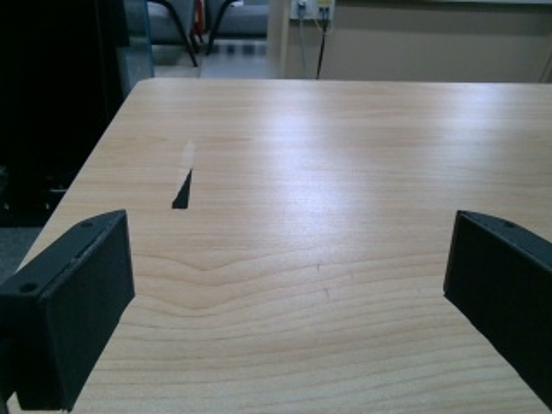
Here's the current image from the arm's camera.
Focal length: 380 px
How far back from the lens is the spot at (285, 304) (inches)? No need to be exact. Answer in JSON. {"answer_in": 7}
How far is the spot at (330, 268) from me, looking through this camera (inches)? No need to be exact. Answer in JSON. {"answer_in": 8}
Which is at a greater distance from the camera, the spot at (171, 247) or the spot at (230, 318)? Answer in JSON. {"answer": "spot at (171, 247)"}
